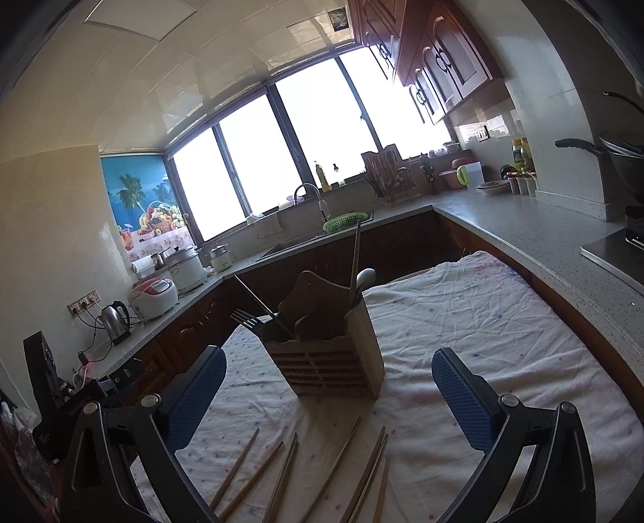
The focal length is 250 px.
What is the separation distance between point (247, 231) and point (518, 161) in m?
2.037

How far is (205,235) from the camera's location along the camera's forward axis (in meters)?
2.379

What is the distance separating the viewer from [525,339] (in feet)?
0.889

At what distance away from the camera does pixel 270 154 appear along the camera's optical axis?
1989 mm

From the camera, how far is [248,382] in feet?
1.485

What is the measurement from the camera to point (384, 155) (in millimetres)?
1490

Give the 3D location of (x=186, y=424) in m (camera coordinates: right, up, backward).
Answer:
(-0.051, -0.053, -0.067)

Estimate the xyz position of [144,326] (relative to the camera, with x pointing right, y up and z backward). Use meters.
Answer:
(-1.066, -0.296, -1.141)

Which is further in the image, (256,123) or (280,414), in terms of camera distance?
(256,123)

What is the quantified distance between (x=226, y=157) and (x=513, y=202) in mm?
2296

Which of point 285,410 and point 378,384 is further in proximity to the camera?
point 285,410

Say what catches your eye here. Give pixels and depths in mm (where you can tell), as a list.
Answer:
- fork (250, 320): 343 mm
- wooden chopstick (355, 258)
- kettle (117, 322): 1040 mm
- spoon (364, 280): 318 mm
- wooden utensil holder (326, 346): 299 mm

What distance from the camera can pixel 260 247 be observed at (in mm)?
2076

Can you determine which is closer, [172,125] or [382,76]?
[382,76]

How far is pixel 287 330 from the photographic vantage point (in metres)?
0.366

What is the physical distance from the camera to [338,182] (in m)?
1.847

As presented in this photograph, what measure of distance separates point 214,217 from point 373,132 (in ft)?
5.614

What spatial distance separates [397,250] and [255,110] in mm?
1810
